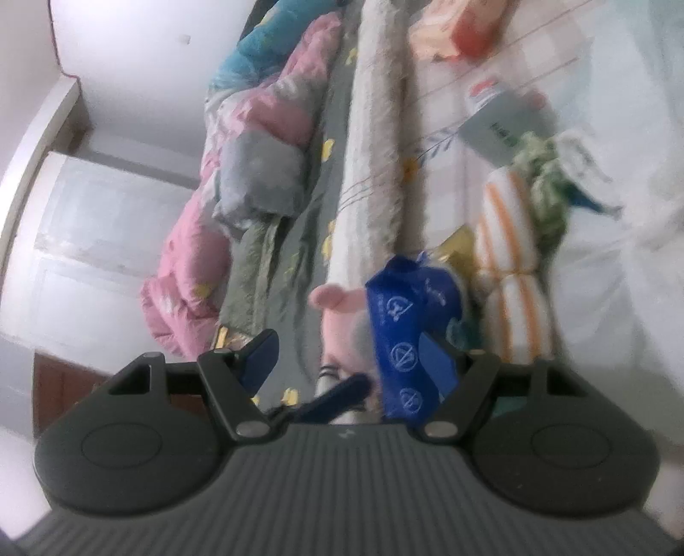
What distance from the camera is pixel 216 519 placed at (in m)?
0.034

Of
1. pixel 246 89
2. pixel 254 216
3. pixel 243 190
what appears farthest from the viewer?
pixel 246 89

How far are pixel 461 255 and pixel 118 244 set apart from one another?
2.894 meters

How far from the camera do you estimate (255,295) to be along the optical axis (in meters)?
0.645

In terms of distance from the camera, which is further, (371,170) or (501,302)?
(371,170)

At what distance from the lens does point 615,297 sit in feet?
0.318

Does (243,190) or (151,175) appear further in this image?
(151,175)

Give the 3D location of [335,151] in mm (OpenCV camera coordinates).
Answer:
(-23, -195, 535)

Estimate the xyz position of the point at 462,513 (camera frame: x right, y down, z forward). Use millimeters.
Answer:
(18, 39, 36)

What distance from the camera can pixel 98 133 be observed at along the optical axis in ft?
9.084

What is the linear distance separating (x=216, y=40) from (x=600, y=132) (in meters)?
2.668

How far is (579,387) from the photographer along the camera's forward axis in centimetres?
6.4

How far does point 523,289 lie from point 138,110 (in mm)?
3772

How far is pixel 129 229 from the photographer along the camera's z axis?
2.327 m

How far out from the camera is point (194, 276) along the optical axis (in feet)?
3.292

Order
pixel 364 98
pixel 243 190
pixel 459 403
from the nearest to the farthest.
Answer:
pixel 459 403 → pixel 364 98 → pixel 243 190

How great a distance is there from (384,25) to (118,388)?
0.648 metres

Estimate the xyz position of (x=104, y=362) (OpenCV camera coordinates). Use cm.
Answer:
(-203.6, 82.6, 199.3)

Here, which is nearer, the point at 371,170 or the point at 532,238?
the point at 532,238

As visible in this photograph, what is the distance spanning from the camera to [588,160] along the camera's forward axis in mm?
117

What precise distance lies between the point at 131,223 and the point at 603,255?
304.0 centimetres

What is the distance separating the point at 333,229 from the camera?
406mm

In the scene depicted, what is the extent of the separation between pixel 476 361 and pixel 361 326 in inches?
6.53
